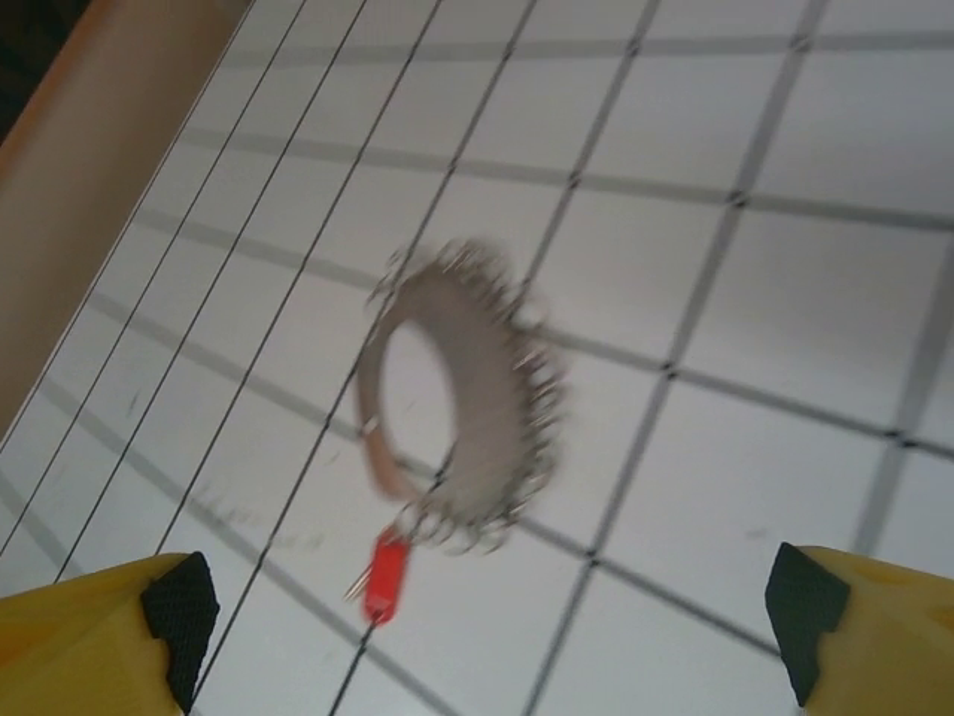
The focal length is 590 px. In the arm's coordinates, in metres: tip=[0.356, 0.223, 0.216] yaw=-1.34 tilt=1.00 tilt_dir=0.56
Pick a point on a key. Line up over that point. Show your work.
Key: pixel (385, 578)
Going straight down, the gripper lands at: (697, 624)
Error right in the picture ~ -0.165 m
Error up in the picture ~ 0.029 m
Picture right, in the arm's axes = (cos(yaw), sin(yaw)) = (cos(-1.34), sin(-1.34)) = (0.229, -0.973)
Picture up, in the arm's axes = (-sin(yaw), cos(yaw)) = (0.973, 0.229)
Move = error right * picture right + error up * picture up = -0.165 * (0.229, -0.973) + 0.029 * (0.973, 0.229) = (-0.010, 0.167) m
Goal = tip + move = (0.356, 0.223) + (-0.010, 0.167) = (0.346, 0.390) m
Length of the move = sqrt((-0.010)**2 + 0.167**2) = 0.167 m
Already lined up (within 0.02 m)? 0.167 >= 0.02, so no
